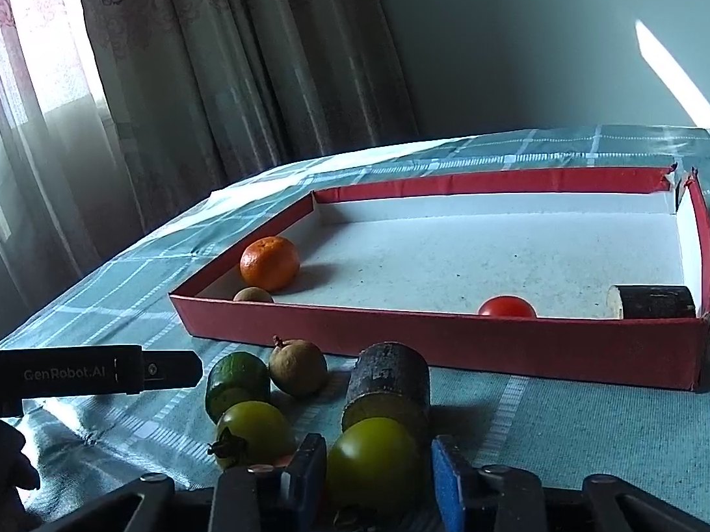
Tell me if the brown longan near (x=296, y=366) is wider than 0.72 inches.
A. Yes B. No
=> A.
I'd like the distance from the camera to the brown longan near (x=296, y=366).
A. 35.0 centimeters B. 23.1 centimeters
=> B.
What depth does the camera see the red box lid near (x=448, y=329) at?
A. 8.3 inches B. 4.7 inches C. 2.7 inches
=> A.
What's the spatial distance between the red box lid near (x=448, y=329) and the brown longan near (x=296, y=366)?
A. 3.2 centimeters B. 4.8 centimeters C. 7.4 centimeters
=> C.
